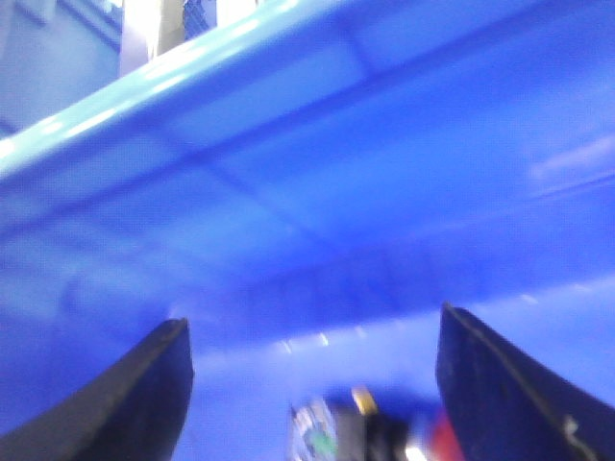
[request] How far to the left or right of where the gripper is pointing is the blue bin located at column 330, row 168 in cm? Use a full sentence.
[reply] Measured left/right from the fingertips, the blue bin sits 0.7 centimetres right.
[request] Determine the axial distance between the fingertips and the blue bin. [cm] Use a full sentence.
[reply] In the gripper's forward direction, the gap from the tips to the blue bin measures 8.9 centimetres.
[request] vertical offset, wrist-cam image, gripper line to the blue bin
[cm] Use a full sentence.
[reply] Viewed through the wrist-mounted camera, the blue bin is displaced vertically from the gripper's boresight by 2.3 centimetres up.
